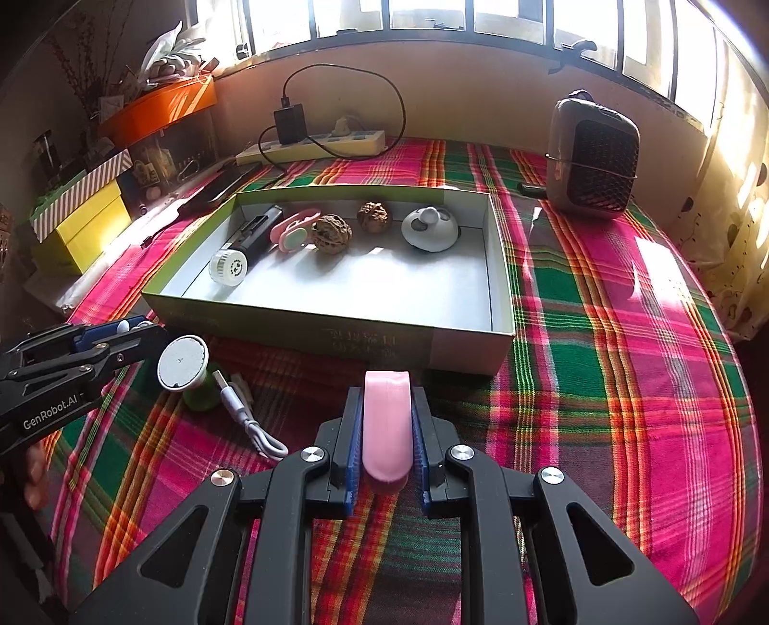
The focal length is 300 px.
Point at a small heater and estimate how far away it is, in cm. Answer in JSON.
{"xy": [594, 142], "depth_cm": 19.7}
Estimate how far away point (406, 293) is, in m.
0.194
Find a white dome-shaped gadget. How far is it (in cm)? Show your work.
Pixel: (431, 229)
Edges: (402, 223), (458, 234)
Size in the image = √((458 - 402)² + (234 - 223)²) = 57 px
Actual size ≈ 4.4 cm
Depth = focal length × actual size / size in the image = 300 × 4.4 / 57 = 23.2 cm
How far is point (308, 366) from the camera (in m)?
0.162
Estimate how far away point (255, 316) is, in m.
0.149
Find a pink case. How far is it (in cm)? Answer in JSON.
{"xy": [388, 439], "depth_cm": 9.9}
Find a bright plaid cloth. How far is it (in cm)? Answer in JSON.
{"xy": [620, 385], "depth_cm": 13.6}
